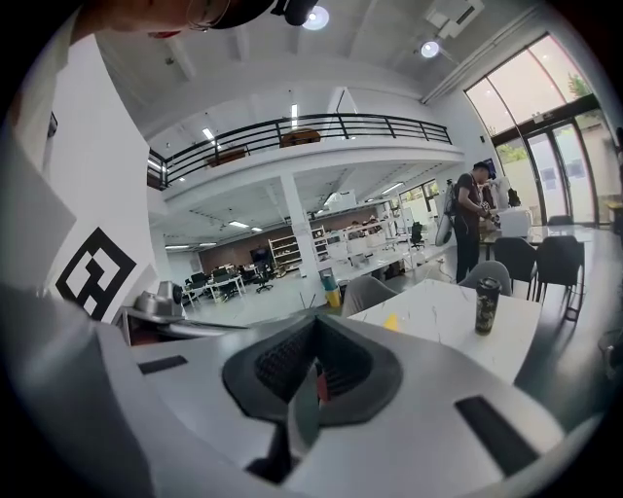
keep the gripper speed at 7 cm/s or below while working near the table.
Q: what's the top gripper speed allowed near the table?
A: the gripper can go up to 7 cm/s near the table.
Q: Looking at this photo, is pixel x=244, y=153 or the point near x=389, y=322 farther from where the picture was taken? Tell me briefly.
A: My answer is pixel x=244, y=153.
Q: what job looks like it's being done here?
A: not clear, the gripper isn't clearly handling anything
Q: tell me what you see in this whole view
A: it's a fisheye view of a bright, high-ceilinged workspace with a railed upper level, white tables, chairs and shelves in the back. a person in dark clothes stands by a table on the right near tall glass doors, and a dark patterned tumbler sits on the white table in front of them. the grey and black gripper hardware fills the bottom of the frame.
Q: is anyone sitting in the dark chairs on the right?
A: no, those chairs are empty.
